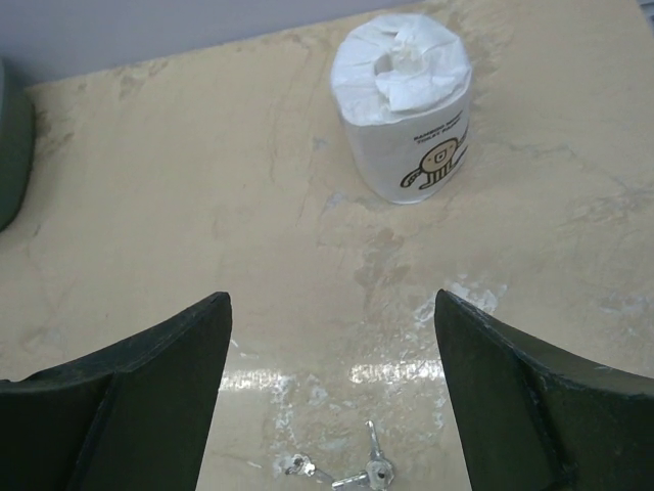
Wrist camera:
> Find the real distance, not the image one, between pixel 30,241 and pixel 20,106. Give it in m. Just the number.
0.176
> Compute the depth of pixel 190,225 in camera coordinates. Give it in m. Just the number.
0.411
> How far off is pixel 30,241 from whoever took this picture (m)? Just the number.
0.445
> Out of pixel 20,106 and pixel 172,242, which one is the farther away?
pixel 20,106
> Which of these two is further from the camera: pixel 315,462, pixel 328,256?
pixel 328,256
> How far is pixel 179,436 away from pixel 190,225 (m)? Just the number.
0.337
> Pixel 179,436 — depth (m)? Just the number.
0.100
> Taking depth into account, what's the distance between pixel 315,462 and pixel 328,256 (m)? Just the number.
0.170
